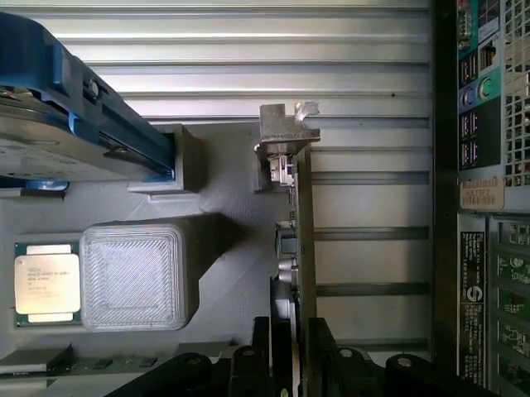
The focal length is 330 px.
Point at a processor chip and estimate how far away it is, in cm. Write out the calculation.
Position in the image: (46, 279)
Edge pixels: (47, 255), (47, 313)
Apparent size = 313 - 255 = 58 px
Physical size ≈ 3.7 cm
Depth = focal length * physical size / apparent size = 330 * 3.7 / 58 = 21.1 cm
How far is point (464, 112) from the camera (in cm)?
20.6
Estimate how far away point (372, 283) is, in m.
0.230
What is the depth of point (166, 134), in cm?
18.7
